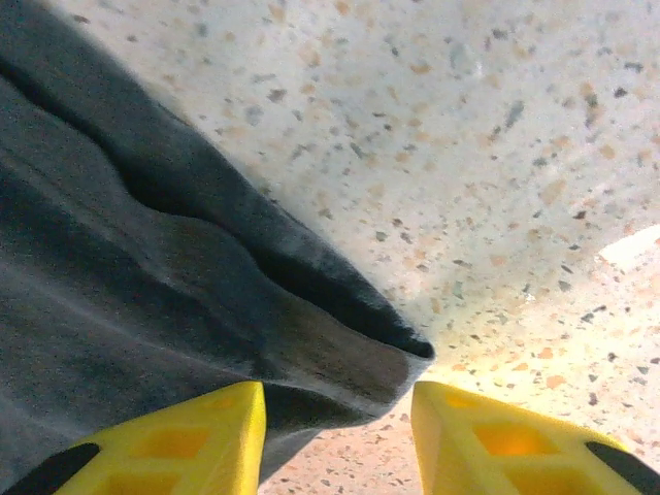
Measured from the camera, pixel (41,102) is 9 centimetres away.
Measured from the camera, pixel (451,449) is 6 centimetres away.
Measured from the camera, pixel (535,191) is 8 centimetres away.
